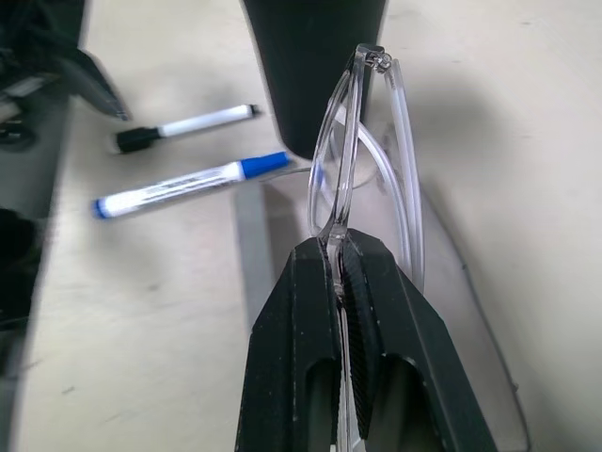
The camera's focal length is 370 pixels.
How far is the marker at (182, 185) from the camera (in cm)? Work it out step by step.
Actual size: about 13.5 cm
Opposite edges: (93, 211), (287, 156)
Apparent size = sqrt((287 - 93)^2 + (211 - 156)^2) = 202 px
Distance = focal length * actual size / apparent size = 370 * 13.5 / 202 = 24.7 cm
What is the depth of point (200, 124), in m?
0.28
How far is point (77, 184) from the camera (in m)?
0.27
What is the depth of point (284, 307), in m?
0.07
